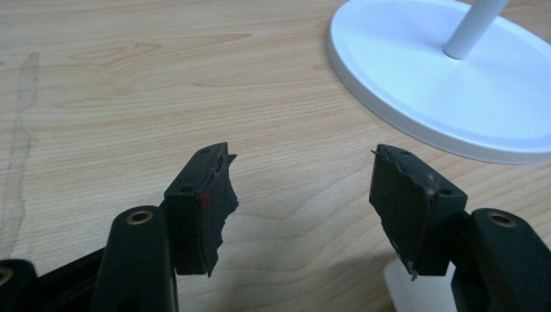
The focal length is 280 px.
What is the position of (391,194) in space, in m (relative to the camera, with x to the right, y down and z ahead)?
(0.036, 0.012, 0.088)

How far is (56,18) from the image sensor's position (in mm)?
223

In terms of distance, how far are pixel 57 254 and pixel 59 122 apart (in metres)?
0.081

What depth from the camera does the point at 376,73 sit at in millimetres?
204

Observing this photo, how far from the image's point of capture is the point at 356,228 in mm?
143

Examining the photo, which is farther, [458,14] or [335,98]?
[458,14]

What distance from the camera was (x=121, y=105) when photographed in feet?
0.577

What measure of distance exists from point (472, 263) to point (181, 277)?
0.107m

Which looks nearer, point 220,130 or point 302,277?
point 302,277

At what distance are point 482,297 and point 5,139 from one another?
0.711 ft

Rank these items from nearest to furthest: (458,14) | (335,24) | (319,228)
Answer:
(319,228)
(335,24)
(458,14)

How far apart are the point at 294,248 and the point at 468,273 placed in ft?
0.259

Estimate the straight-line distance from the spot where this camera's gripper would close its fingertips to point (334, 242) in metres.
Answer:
0.046

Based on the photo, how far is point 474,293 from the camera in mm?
63

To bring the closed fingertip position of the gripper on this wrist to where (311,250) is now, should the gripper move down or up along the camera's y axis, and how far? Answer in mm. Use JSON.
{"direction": "down", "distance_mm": 37}

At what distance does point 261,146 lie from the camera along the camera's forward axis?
168mm

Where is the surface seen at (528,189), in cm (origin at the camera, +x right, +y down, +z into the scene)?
(15.3, 2.0, 17.0)

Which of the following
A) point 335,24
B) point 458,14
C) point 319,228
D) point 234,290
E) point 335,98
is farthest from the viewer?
point 458,14

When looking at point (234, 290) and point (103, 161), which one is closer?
point (234, 290)

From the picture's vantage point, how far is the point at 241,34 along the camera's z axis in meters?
0.236

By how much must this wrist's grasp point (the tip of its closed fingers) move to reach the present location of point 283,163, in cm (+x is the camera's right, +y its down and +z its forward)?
(-0.5, -0.3, 4.9)

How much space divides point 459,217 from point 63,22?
0.288m

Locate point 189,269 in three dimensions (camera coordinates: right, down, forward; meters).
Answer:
(-0.023, 0.030, 0.074)

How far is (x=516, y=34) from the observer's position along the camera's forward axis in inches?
10.28

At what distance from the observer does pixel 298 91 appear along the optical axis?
0.657 feet

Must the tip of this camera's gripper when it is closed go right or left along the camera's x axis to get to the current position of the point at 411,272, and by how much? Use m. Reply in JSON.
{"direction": "right", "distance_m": 0.028}
